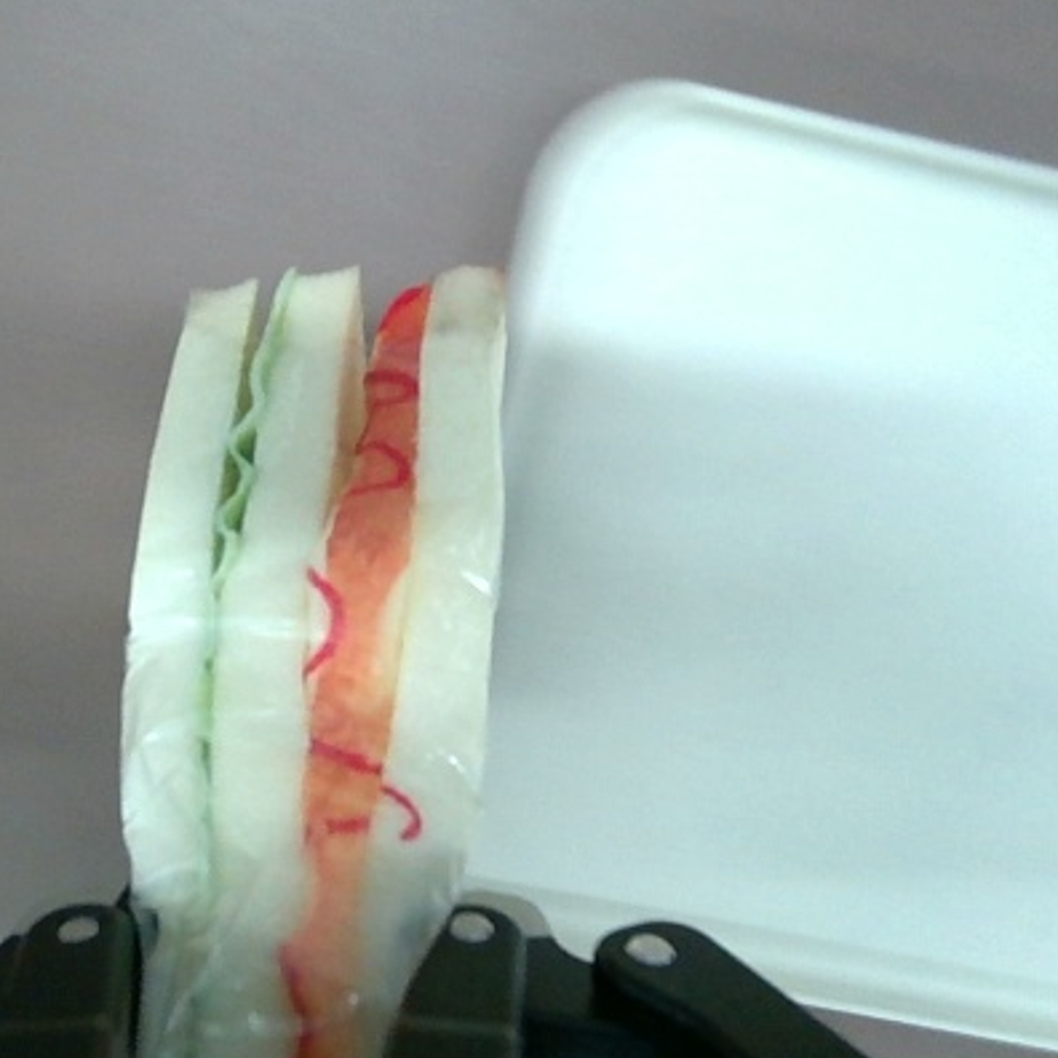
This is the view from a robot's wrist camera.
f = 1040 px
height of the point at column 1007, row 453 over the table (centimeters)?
approx. 0.0 centimetres

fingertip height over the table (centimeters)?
approx. 15.1 centimetres

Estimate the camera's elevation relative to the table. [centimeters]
approx. 29.0 centimetres

